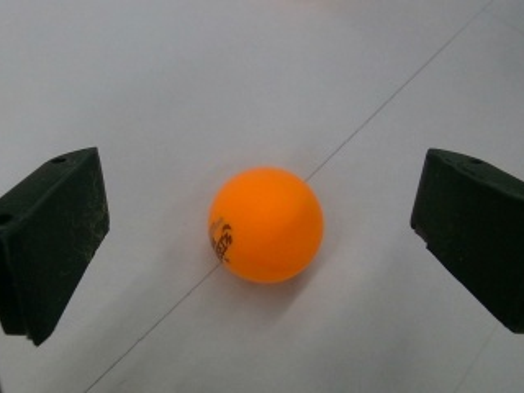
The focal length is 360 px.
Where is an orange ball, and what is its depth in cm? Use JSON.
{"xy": [266, 225], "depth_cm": 10.5}
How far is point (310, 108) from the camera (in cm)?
16.8
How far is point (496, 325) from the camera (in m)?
0.134
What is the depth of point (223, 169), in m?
0.152
